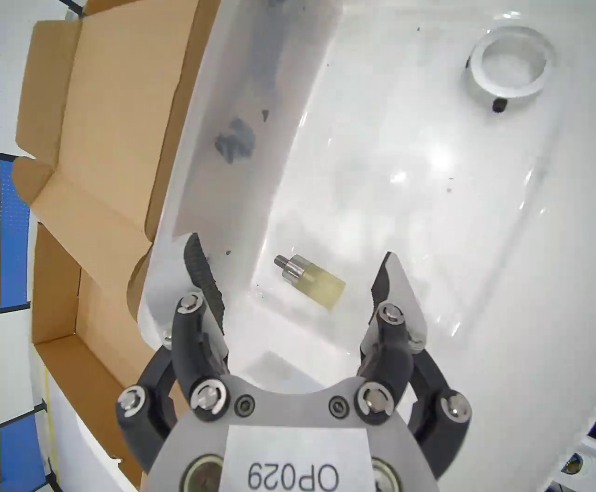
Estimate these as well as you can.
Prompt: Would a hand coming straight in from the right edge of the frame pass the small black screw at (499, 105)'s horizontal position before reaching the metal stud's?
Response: yes

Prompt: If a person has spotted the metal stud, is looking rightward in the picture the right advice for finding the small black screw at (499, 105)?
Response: yes

